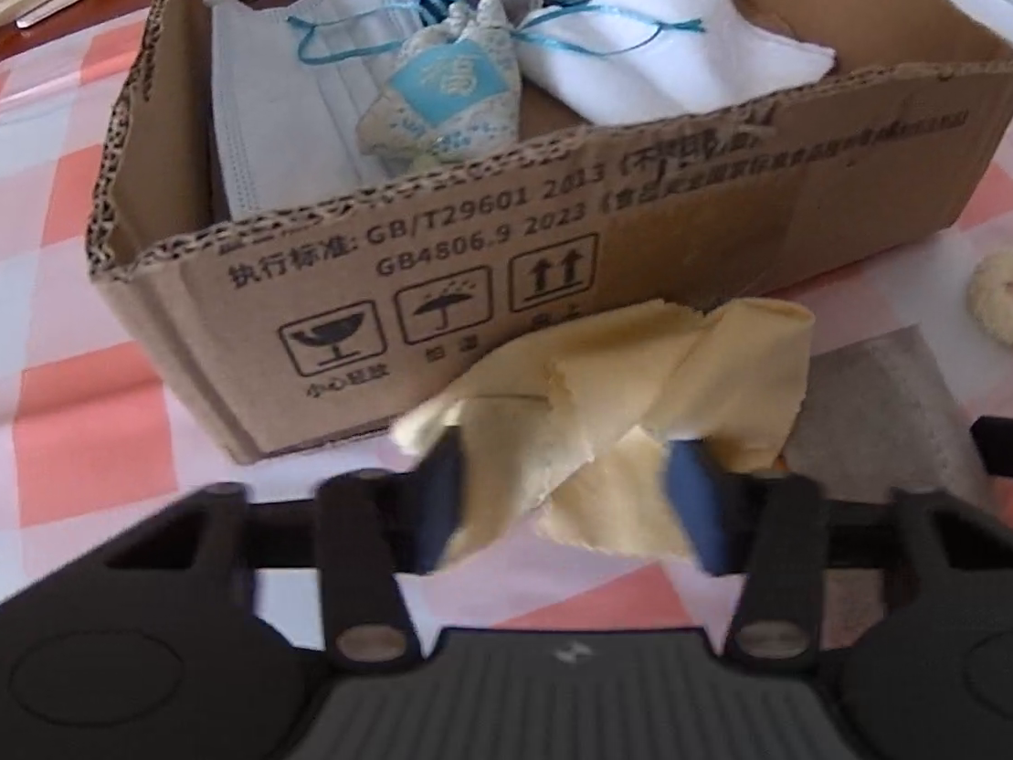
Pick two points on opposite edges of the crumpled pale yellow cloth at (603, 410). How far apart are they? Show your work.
Real size ≈ 5.3 cm
Edges: (600, 314), (609, 552)
Apparent size = √((609 - 600)² + (552 - 314)²) = 238 px
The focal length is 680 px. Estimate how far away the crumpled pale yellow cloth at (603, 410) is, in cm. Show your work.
Distance = focal length · real size / apparent size = 680 · 5.3 / 238 = 15.1 cm
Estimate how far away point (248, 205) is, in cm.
17.2
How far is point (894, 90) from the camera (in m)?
0.148
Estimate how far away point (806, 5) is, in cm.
26.8
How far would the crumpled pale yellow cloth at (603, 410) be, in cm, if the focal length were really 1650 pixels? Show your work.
Distance = focal length · real size / apparent size = 1650 · 5.3 / 238 = 36.7 cm
